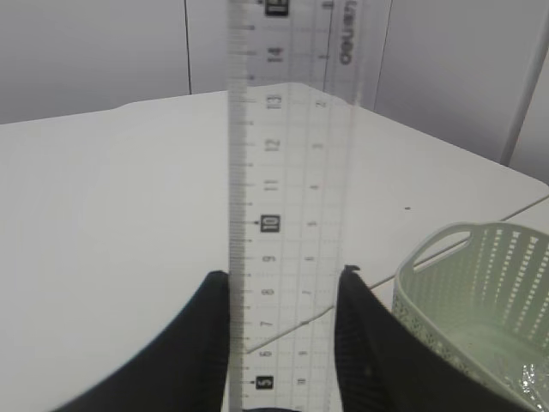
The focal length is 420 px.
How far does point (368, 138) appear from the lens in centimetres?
72.2

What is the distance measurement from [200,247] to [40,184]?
0.241 meters

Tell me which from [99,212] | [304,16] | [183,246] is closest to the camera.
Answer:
[304,16]

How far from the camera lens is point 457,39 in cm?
73.4

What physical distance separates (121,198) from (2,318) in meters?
0.195

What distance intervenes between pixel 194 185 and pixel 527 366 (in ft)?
1.298

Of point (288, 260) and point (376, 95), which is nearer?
point (288, 260)

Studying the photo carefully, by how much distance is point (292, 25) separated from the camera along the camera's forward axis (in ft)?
0.320

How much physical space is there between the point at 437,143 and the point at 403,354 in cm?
69.4

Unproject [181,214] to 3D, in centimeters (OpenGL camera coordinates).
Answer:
(-10.8, -2.5, -48.6)

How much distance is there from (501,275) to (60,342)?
0.349 m

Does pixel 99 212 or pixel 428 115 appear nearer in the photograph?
pixel 99 212

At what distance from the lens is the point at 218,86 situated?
903 millimetres

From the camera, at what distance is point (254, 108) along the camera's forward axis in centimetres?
10.2

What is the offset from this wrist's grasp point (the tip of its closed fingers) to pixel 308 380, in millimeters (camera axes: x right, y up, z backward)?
(8, -24, -6)

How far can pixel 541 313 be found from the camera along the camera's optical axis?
33.2cm

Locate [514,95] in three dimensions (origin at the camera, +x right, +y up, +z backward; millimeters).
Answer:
(378, 153, -674)

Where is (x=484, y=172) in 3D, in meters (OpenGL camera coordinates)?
(0.310, 0.030, -0.630)

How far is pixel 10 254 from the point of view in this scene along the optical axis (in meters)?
0.407

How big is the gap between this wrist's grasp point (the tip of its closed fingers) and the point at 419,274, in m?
0.208

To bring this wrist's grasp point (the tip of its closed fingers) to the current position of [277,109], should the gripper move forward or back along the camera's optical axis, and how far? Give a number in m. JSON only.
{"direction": "back", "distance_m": 0.019}

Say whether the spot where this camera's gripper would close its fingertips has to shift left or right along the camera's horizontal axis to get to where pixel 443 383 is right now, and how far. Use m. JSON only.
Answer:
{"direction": "right", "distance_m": 0.025}

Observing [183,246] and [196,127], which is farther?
[196,127]

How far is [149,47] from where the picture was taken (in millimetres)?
783

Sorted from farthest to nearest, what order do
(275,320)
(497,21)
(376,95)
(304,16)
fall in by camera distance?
(376,95) > (497,21) > (275,320) > (304,16)

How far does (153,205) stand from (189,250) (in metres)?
0.099

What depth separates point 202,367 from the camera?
7.9 cm
